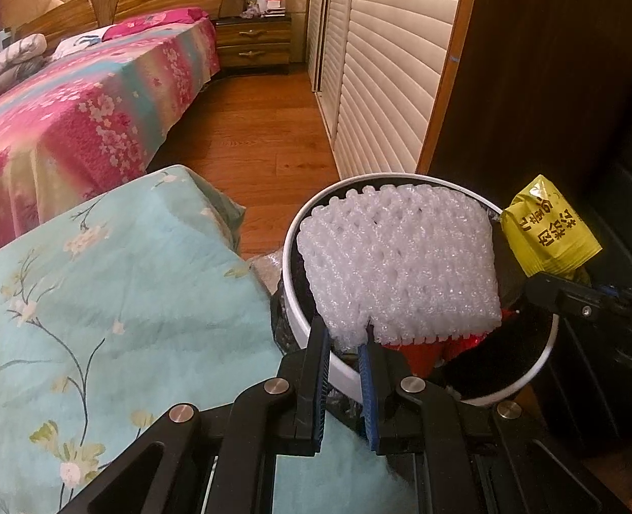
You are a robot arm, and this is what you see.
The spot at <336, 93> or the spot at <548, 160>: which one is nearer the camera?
spot at <548, 160>
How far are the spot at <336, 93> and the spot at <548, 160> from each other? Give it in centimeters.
101.3
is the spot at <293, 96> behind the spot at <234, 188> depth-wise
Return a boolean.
true
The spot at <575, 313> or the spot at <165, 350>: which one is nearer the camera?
spot at <575, 313>
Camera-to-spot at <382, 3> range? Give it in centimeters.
57.3
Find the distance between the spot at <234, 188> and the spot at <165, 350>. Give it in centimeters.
97.8
